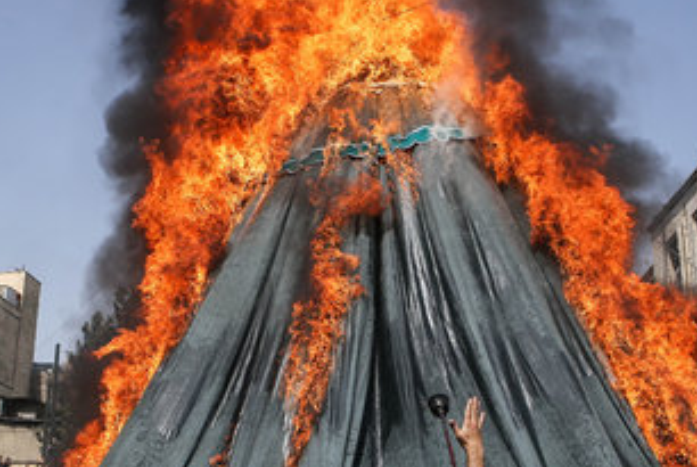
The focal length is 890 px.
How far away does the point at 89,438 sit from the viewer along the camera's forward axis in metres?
10.2

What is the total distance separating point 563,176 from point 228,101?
160 inches

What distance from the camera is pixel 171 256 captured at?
32.2 ft

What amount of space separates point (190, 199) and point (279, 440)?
3.51 m

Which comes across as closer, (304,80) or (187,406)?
(187,406)

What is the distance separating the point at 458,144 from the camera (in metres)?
9.69

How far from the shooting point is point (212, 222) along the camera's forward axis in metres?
9.94

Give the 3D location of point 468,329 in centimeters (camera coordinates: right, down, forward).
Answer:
(111, 89, 826)

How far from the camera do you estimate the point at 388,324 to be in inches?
336

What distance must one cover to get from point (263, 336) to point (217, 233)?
1.79 meters

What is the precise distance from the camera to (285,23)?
10.7 m

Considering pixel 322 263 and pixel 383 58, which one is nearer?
pixel 322 263

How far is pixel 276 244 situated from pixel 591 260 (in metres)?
3.37

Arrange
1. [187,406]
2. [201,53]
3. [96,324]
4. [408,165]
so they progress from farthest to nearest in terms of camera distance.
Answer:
1. [96,324]
2. [201,53]
3. [408,165]
4. [187,406]

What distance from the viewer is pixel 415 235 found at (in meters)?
8.97

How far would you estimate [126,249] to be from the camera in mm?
13199

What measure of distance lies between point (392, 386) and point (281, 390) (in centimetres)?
104

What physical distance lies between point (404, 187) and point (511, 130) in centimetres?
179

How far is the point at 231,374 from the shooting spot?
8297 millimetres

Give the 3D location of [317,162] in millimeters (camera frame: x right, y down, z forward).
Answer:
(-338, -770, 9710)

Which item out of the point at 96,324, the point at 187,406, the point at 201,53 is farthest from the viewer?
the point at 96,324

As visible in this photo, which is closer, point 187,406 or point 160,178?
point 187,406

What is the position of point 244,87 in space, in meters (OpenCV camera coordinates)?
(-1.25, -1.75, 10.69)
